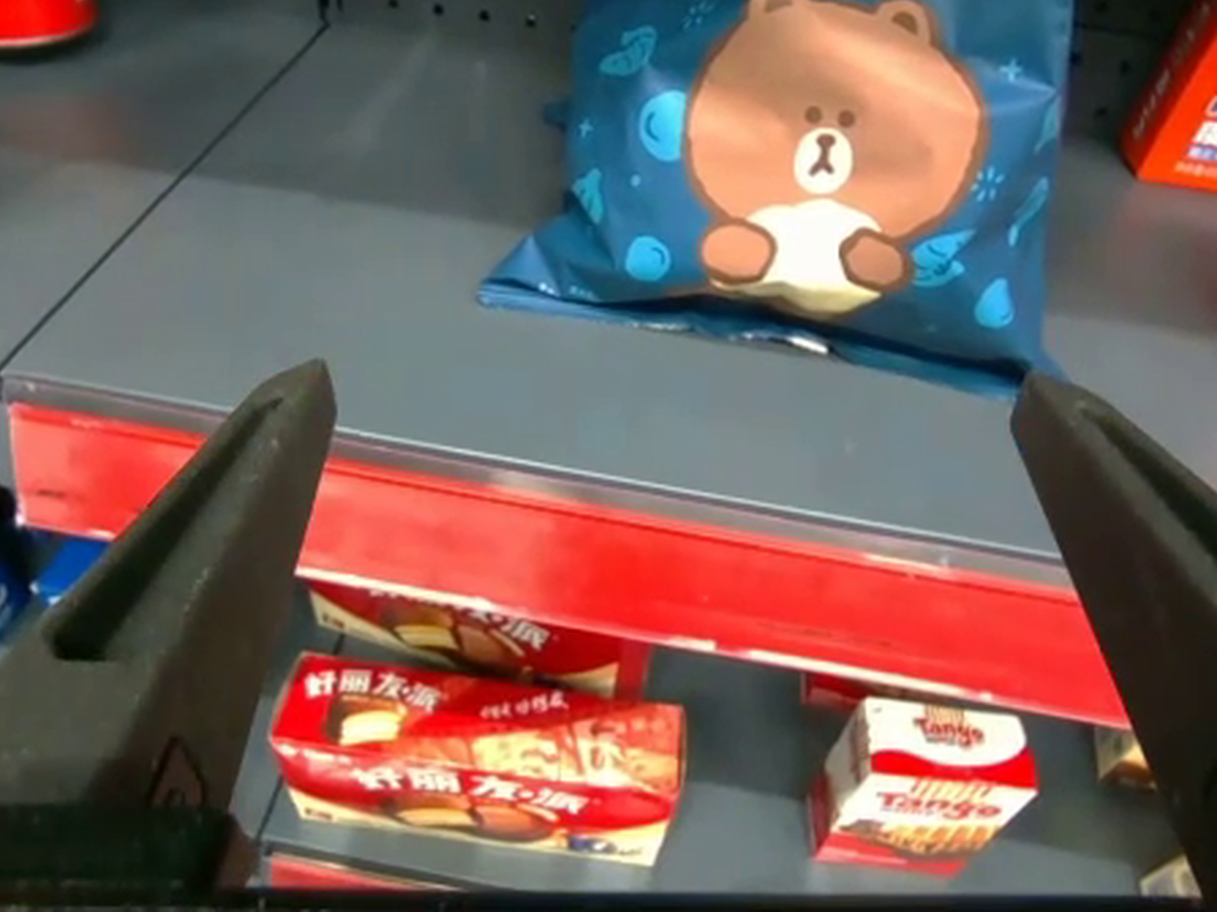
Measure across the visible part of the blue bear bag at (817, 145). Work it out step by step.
Physical span ≈ 14.9 cm
Endpoints: (568, 128), (1054, 162)
Span in the image = √((1054 - 568)² + (162 - 128)²) = 487 px
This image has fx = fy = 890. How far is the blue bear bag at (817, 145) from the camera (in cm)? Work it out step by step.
Depth = focal length × physical span / span in the image = 890 × 14.9 / 487 = 27.2 cm
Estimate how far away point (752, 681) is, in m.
0.664
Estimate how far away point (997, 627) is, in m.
0.257
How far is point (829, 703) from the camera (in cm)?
64.8
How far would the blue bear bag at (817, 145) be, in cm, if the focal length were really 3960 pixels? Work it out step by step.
Depth = focal length × physical span / span in the image = 3960 × 14.9 / 487 = 121.2 cm
